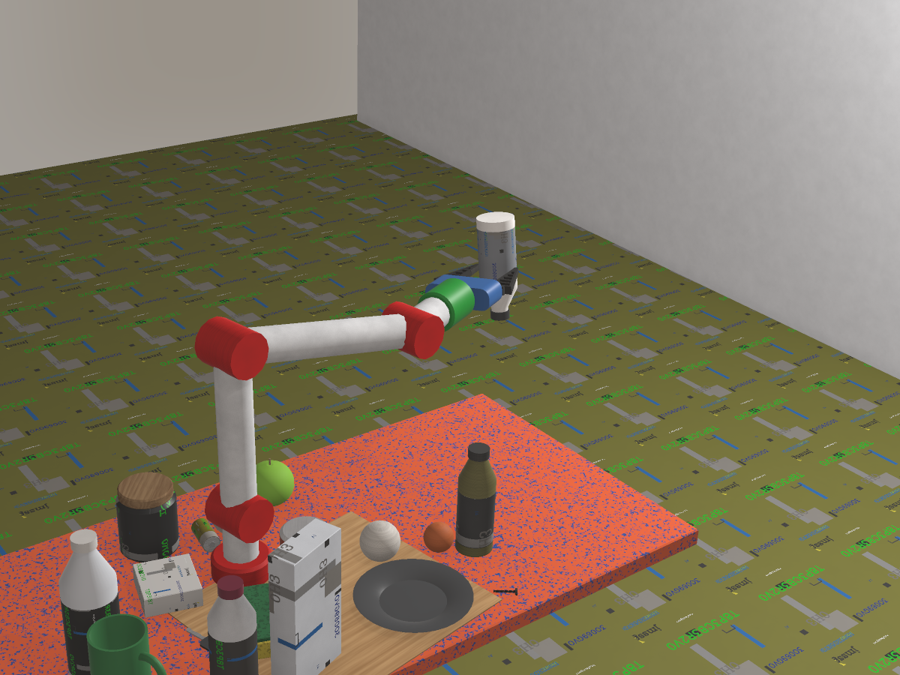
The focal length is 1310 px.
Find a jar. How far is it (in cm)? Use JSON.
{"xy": [147, 517], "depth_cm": 175.9}
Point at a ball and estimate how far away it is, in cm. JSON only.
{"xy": [438, 537], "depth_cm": 181.7}
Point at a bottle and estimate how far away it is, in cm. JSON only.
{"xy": [496, 254], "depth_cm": 198.4}
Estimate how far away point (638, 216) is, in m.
5.291
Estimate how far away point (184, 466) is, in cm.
375.2
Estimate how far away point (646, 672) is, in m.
3.020
